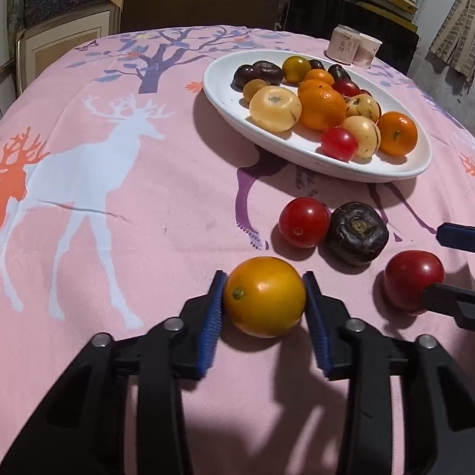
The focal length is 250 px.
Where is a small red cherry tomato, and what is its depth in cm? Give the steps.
Pixel: (304, 222)
Endpoints: (291, 245), (316, 199)
Size in pixels = sqrt((316 - 291)^2 + (245 - 199)^2) = 52 px
Real size: about 3.0 cm
Depth = focal length * real size / size in pixels = 250 * 3.0 / 52 = 14.4 cm
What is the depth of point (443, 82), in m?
1.153
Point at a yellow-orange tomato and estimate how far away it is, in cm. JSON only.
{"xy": [265, 302], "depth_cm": 9.4}
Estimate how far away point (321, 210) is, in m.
0.137
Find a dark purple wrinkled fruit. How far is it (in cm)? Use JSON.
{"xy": [357, 233], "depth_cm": 13.9}
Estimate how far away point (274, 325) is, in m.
0.095
